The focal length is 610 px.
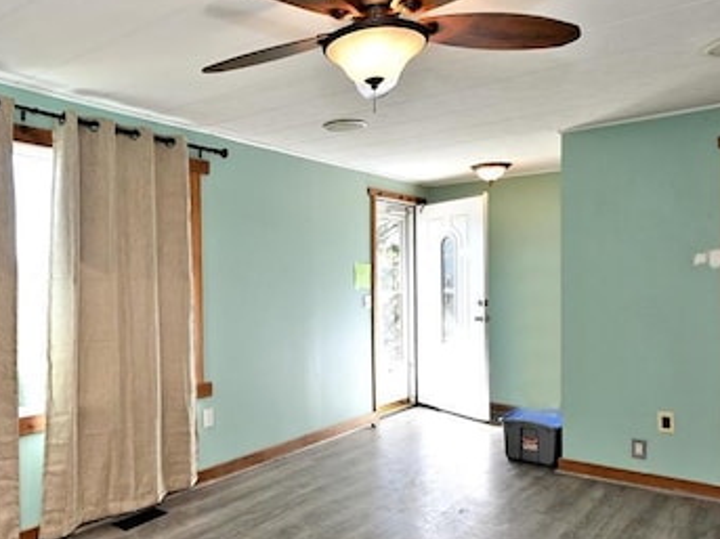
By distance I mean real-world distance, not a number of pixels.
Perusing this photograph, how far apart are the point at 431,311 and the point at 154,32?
4.33 meters

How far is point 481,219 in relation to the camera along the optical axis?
578cm

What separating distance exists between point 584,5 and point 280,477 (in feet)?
10.4

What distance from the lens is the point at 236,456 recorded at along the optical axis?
163 inches

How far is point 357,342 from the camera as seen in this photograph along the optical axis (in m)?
5.53

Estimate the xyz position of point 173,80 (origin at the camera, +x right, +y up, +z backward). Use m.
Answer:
(-0.93, 0.93, -2.94)

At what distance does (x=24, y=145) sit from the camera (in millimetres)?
2920

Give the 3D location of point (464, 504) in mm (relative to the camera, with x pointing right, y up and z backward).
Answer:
(592, -1400, -3761)

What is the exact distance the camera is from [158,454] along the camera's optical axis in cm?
337

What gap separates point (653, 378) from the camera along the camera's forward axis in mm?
4278

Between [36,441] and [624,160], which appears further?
[624,160]

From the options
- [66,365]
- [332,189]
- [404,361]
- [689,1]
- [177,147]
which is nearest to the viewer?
[689,1]

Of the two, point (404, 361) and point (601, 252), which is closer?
point (601, 252)

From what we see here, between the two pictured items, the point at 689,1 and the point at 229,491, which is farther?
the point at 229,491

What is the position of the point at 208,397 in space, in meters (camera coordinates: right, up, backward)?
(-1.01, -0.85, -3.91)

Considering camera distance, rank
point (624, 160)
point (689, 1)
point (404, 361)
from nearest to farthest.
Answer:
point (689, 1) → point (624, 160) → point (404, 361)

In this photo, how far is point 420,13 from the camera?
73.7 inches

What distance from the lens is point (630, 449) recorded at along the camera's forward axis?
433cm

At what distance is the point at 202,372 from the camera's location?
387cm

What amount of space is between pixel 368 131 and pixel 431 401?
313 centimetres

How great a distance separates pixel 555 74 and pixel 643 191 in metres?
1.47

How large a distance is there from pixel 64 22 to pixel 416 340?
479 cm

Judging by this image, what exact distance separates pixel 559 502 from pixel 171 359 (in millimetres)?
2474
